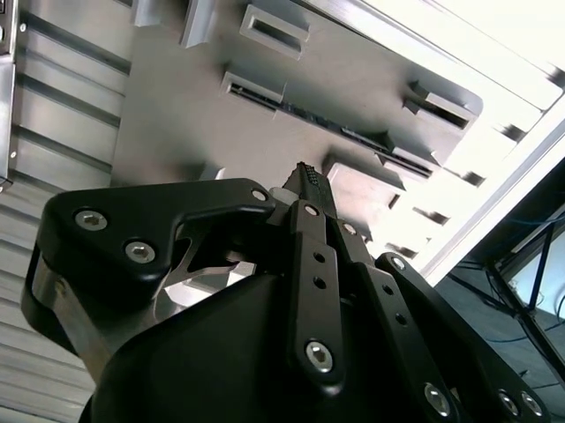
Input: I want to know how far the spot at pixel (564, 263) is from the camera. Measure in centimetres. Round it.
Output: 115 cm
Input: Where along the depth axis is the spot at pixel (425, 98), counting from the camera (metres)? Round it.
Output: 0.20 m
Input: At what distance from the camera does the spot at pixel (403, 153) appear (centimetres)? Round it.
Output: 22 cm
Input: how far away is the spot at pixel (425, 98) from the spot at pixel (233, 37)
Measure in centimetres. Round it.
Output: 12 cm
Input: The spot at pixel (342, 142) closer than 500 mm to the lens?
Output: yes
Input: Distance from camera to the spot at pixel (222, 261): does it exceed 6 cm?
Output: yes
